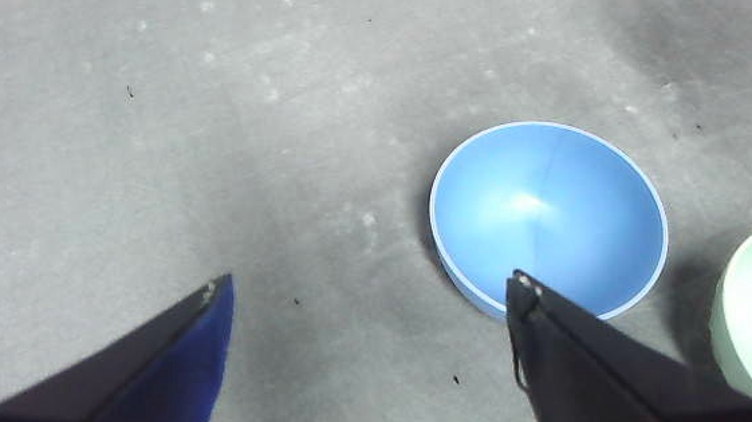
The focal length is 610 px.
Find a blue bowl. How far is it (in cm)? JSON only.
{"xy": [540, 198], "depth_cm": 46.5}
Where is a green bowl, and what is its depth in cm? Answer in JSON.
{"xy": [749, 323], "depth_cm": 42.1}
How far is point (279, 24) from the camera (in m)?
0.612
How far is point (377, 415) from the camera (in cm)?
39.9
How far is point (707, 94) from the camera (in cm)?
53.8
